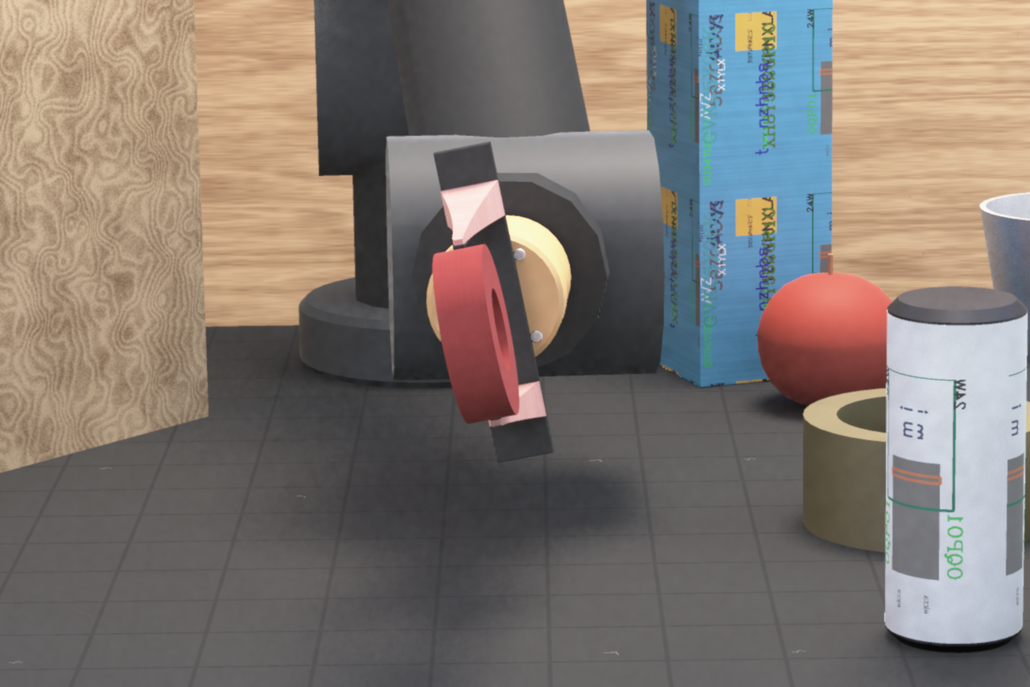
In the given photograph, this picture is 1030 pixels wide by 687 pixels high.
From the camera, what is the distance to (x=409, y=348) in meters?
1.54

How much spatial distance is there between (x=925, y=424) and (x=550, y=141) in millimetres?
284

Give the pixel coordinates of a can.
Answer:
(955, 468)

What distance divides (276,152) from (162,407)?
524 mm

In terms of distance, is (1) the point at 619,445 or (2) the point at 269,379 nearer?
(1) the point at 619,445

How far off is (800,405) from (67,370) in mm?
363

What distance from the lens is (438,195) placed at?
152.7 cm

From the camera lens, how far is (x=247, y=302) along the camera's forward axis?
2.25m

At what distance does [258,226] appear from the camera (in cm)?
224.0

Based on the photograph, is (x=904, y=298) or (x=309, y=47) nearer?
(x=904, y=298)

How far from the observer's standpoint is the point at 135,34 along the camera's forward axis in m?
1.68

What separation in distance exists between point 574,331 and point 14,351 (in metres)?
0.29

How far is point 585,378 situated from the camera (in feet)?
5.99

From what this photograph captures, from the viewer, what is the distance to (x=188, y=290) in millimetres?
1734

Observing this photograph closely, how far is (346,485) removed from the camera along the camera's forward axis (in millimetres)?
1619

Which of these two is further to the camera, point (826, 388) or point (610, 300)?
point (826, 388)

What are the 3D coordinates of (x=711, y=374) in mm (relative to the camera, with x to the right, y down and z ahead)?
(100, 16, 1798)

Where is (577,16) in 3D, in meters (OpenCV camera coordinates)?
(0.039, -0.204, 2.211)
